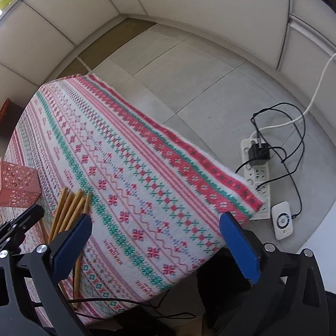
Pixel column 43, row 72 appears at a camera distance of 71.2 centimetres.
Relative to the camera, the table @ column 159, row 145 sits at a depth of 20.0 centimetres.
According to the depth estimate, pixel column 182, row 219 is 16.6 centimetres from the camera.
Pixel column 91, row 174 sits 21.5 centimetres from the camera.
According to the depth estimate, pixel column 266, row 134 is 39.3 centimetres from the camera.
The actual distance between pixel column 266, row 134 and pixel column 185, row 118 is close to 25.5 centimetres.
